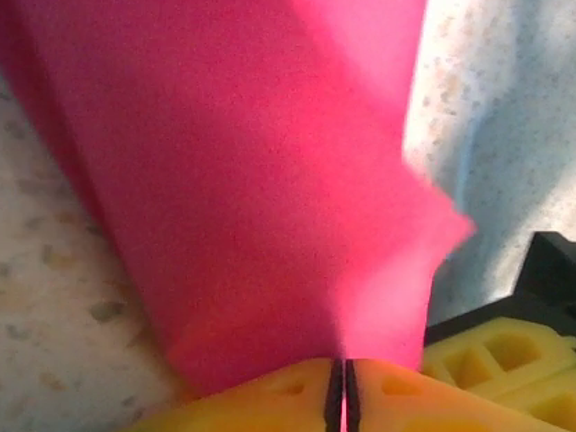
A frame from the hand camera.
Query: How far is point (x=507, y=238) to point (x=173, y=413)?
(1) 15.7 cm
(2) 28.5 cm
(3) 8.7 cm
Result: 1
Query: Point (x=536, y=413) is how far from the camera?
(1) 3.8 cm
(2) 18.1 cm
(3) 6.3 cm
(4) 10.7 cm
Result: 4
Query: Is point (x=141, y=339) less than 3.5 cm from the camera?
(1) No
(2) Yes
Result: 1
